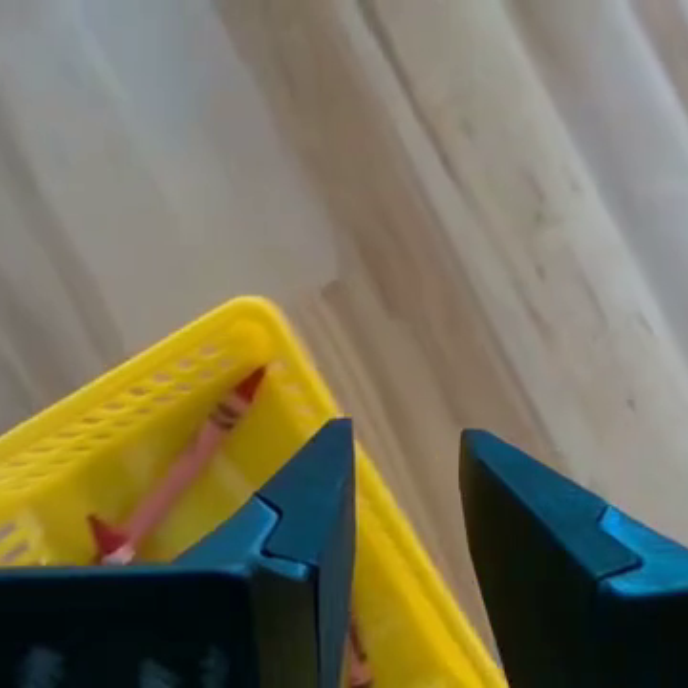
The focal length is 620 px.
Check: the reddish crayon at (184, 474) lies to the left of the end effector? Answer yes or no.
Yes.
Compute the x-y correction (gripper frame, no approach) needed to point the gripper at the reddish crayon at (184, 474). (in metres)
0.067 metres left, 0.052 metres down.
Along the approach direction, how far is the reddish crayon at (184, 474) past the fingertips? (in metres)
0.073 metres.
